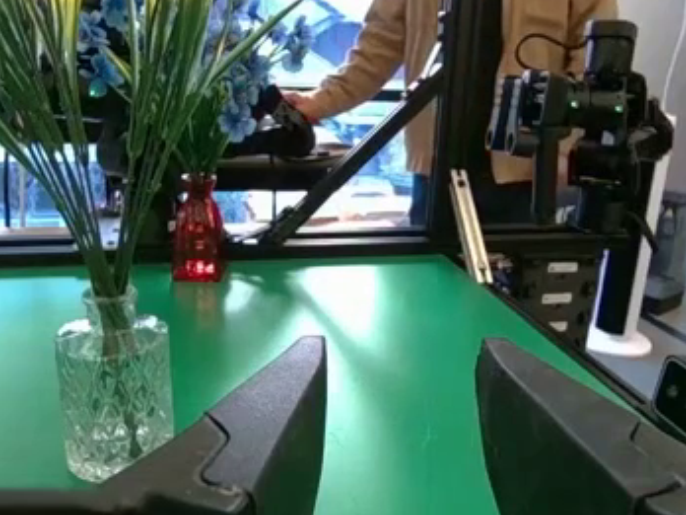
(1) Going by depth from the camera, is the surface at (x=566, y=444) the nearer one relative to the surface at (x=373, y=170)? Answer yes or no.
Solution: Yes.
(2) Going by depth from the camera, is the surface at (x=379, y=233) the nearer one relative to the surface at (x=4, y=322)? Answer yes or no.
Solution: No.
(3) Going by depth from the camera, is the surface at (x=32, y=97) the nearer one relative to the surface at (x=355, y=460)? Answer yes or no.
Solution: Yes.
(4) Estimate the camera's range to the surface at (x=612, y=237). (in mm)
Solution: That's 888 millimetres.
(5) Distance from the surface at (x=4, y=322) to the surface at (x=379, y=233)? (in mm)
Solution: The distance is about 462 millimetres.
